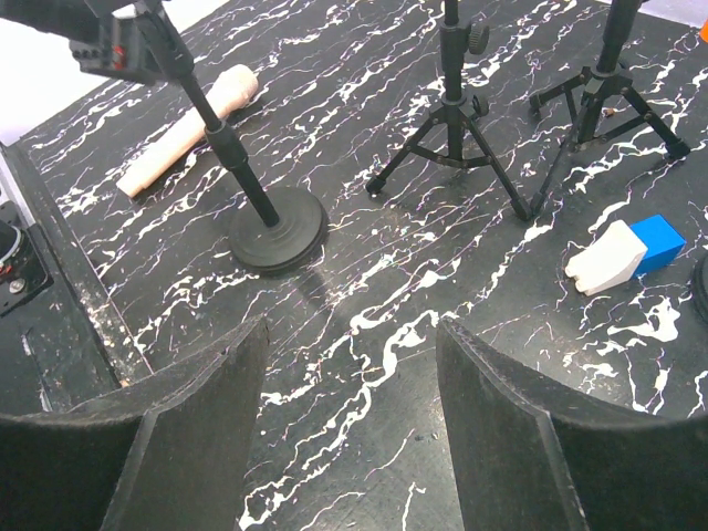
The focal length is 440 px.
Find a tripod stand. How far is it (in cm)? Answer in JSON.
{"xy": [458, 39], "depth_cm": 32.9}
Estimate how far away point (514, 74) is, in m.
0.523
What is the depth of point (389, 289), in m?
0.409
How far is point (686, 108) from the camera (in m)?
0.442
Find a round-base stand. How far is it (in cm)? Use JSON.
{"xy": [269, 249], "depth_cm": 44.5}
